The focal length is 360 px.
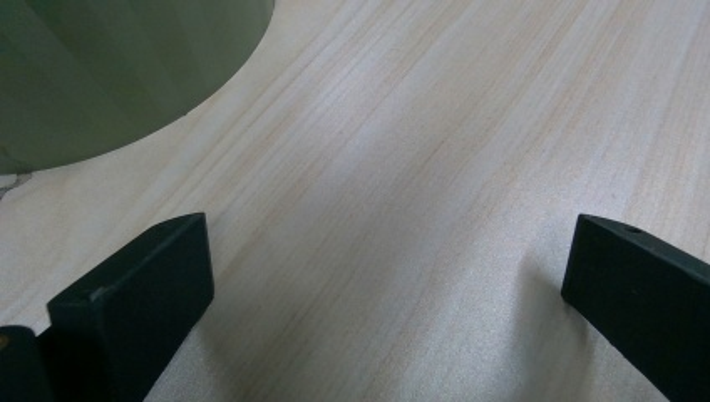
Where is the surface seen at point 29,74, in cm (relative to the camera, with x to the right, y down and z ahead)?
(-7.7, -3.0, 8.6)

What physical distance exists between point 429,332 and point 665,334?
4.7 cm

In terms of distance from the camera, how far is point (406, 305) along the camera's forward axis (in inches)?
3.77

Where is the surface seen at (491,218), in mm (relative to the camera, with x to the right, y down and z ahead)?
(40, 5, 107)

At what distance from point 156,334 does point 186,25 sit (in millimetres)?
86

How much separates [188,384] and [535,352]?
86mm

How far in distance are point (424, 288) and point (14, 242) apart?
0.12 metres

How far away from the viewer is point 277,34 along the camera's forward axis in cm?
14.2

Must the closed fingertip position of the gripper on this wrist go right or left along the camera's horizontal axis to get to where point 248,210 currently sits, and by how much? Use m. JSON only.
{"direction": "left", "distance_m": 0.041}

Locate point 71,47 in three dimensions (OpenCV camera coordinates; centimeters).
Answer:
(-6.8, -3.7, 8.7)

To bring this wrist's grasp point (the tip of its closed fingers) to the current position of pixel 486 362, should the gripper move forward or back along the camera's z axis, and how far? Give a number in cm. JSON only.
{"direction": "back", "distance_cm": 2.4}

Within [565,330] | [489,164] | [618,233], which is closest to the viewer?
[618,233]

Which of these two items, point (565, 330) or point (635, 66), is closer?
point (565, 330)

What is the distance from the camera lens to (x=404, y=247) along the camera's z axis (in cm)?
10.3

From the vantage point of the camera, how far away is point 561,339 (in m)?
0.09

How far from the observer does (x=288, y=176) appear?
4.45 inches

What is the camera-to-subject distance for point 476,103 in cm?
12.7

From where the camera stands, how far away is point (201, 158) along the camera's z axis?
116 millimetres

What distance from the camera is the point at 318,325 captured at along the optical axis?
9.3 cm

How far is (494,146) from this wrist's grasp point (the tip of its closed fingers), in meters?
0.04

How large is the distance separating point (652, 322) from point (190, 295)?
0.09 m

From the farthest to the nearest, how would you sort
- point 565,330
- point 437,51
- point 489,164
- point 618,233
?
point 437,51 > point 489,164 > point 565,330 > point 618,233

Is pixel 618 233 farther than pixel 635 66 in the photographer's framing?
No

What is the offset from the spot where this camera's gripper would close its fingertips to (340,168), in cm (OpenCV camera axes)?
(-1.4, -1.8, 0.1)

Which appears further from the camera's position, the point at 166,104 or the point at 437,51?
the point at 437,51

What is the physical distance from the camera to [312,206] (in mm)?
108

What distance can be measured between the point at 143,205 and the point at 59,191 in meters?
0.03
